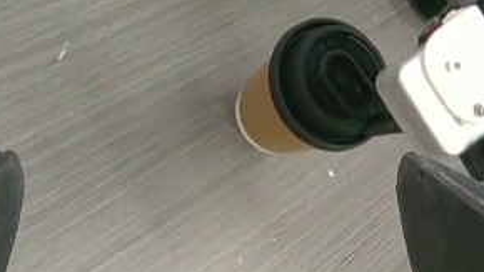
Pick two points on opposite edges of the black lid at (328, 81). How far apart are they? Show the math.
Actual span ≈ 8.4 cm
Endpoints: (316, 21), (342, 148)
Span in pixels = sqrt((342 - 316)^2 + (148 - 21)^2) = 130 px
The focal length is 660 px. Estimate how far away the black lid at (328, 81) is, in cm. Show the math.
Depth = focal length * actual span / span in pixels = 660 * 8.4 / 130 = 42.6 cm
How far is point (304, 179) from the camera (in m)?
0.54
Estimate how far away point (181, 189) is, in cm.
49.2
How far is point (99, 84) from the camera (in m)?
0.49
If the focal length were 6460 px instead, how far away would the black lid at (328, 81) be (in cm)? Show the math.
Depth = focal length * actual span / span in pixels = 6460 * 8.4 / 130 = 417.4 cm
